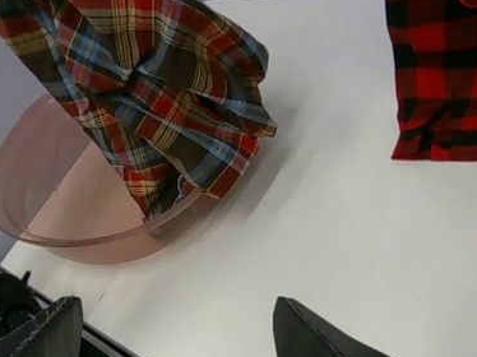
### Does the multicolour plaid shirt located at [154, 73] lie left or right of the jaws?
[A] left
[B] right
A

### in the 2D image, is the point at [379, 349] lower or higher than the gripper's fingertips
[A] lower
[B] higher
A

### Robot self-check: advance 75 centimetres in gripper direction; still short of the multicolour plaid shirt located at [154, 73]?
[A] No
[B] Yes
A

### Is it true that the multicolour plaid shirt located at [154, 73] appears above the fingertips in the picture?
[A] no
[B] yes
B

